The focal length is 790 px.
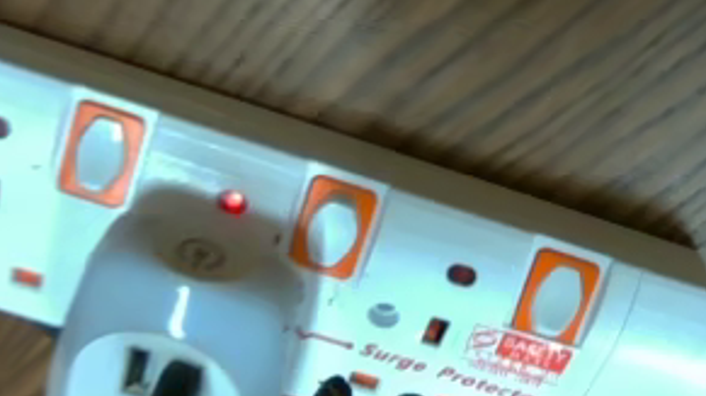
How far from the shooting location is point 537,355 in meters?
0.186

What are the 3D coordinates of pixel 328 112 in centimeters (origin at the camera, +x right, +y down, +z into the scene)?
(-0.6, -2.1, 18.9)

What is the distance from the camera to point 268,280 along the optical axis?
0.160 meters

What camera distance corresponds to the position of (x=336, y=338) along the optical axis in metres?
0.191

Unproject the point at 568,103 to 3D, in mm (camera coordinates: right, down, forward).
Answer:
(51, -22, 181)

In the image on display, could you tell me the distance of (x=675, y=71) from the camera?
0.173m

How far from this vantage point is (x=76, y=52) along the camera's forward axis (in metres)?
0.184

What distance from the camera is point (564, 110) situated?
0.182m

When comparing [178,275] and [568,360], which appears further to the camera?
[568,360]

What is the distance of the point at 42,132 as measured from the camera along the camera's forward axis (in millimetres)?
172

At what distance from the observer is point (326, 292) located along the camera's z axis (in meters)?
0.184

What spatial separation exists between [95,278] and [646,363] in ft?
0.408

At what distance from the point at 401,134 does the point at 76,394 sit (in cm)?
9.1

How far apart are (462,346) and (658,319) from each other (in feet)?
0.150

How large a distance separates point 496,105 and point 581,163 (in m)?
0.026

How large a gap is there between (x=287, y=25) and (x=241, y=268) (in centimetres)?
5.7

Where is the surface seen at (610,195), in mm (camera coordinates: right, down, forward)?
(64, -1, 192)

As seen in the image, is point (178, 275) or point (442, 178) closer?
point (178, 275)

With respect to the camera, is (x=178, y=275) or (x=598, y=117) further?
(x=598, y=117)

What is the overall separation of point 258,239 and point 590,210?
0.083 meters

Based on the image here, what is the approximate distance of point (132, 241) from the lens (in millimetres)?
157
